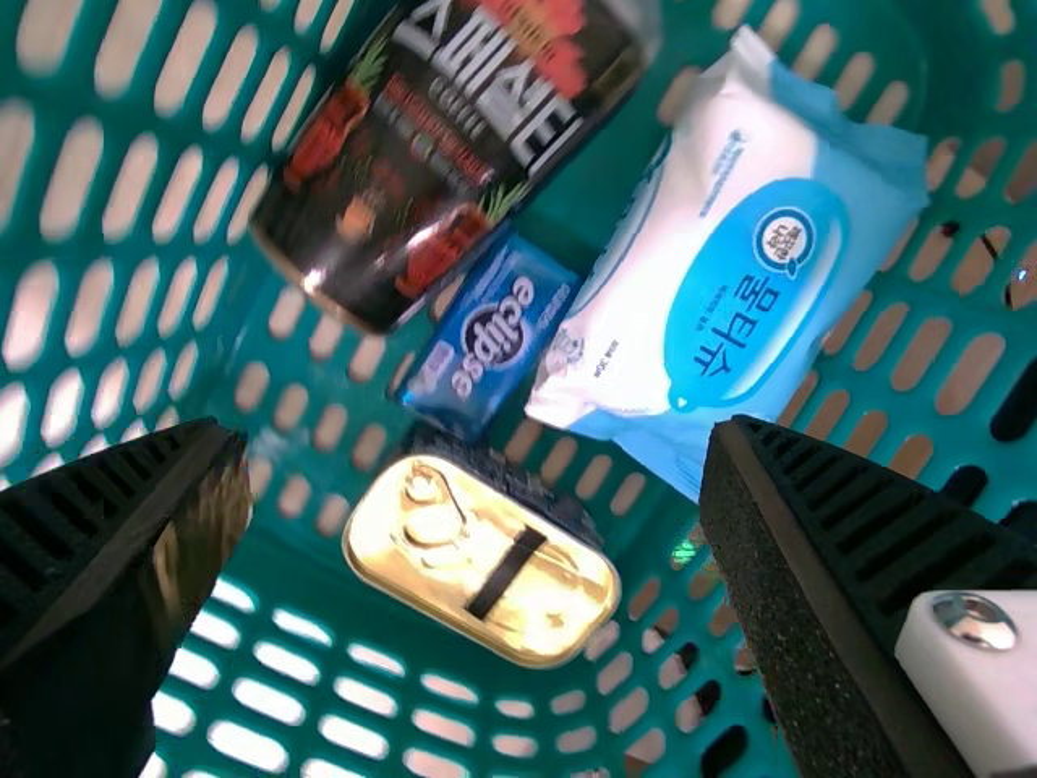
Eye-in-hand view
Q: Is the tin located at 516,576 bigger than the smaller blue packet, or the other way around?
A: The tin is bigger.
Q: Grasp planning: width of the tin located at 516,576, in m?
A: 0.062 m wide.
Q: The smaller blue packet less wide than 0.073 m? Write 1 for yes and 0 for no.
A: 1
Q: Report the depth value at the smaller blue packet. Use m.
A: Its depth is about 0.229 m.
